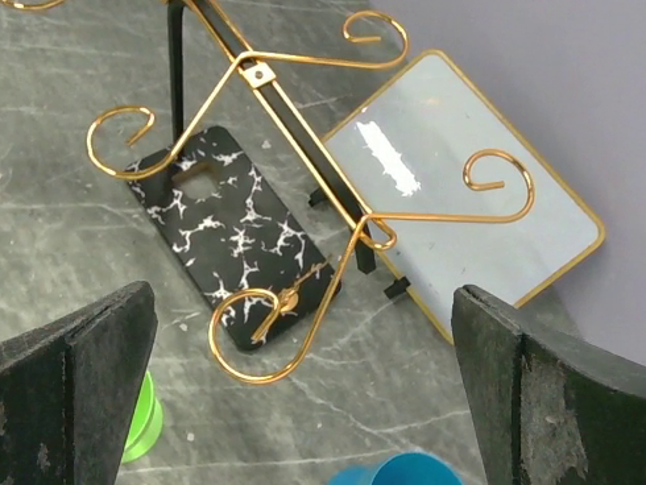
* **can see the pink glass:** 0.
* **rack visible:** 1.
